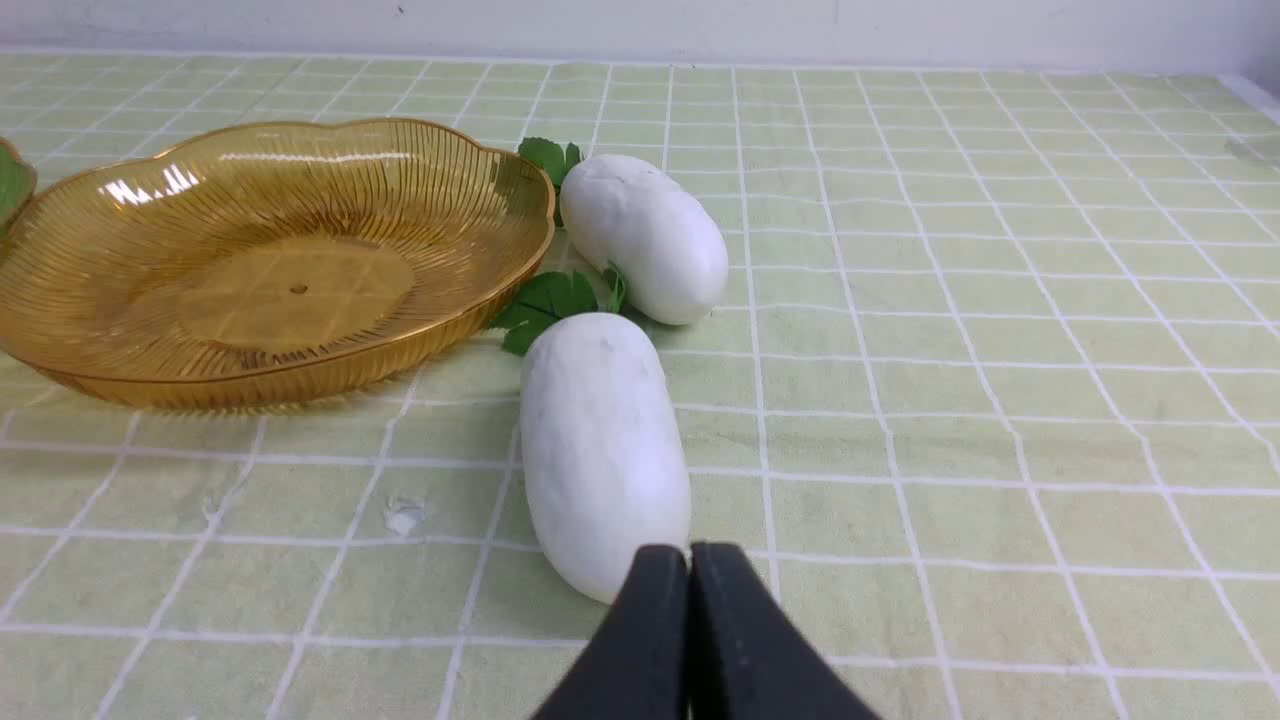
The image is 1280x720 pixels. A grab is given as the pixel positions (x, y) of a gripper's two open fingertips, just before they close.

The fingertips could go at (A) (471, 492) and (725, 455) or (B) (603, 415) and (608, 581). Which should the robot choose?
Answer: A

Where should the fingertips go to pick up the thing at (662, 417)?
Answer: [[493, 479], [706, 452]]

